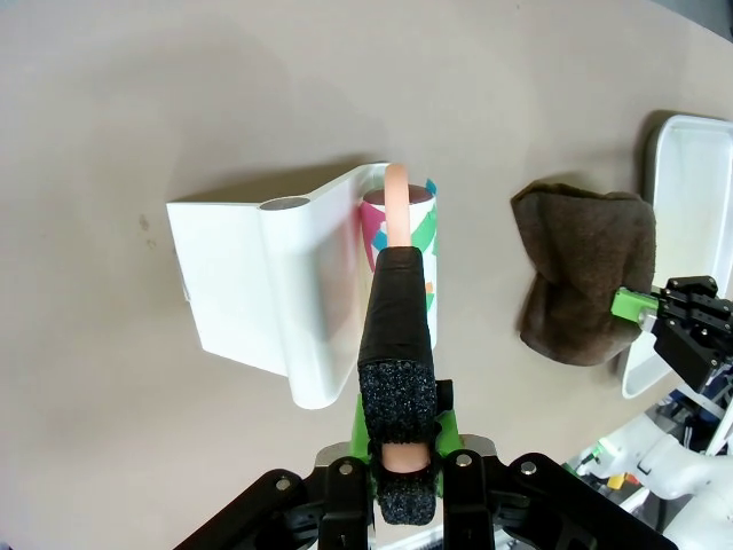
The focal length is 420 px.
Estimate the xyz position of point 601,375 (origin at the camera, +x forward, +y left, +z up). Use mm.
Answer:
(455, -295, -118)

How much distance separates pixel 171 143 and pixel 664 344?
0.365 meters

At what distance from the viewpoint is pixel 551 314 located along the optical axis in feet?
1.130

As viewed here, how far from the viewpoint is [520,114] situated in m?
0.289

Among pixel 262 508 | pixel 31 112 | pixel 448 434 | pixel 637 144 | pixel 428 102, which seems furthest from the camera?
pixel 637 144

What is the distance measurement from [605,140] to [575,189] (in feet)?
0.248

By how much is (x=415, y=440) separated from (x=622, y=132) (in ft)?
1.230

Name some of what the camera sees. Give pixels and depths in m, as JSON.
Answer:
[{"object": "roller", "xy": [403, 230], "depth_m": 0.195}, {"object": "curved white holder", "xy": [246, 292], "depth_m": 0.218}]

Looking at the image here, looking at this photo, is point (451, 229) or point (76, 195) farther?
point (451, 229)

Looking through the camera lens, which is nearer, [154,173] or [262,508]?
[262,508]

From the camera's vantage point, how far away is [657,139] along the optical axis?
324mm

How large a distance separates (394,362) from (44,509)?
0.409m

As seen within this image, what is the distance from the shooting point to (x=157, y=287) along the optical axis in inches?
9.64

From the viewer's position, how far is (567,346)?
33.7 cm

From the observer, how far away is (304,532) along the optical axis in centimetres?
9.6

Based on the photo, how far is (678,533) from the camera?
489 mm

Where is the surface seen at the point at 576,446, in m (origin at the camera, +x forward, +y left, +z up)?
(0.503, -0.296, -0.233)

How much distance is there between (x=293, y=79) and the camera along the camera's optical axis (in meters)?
0.229
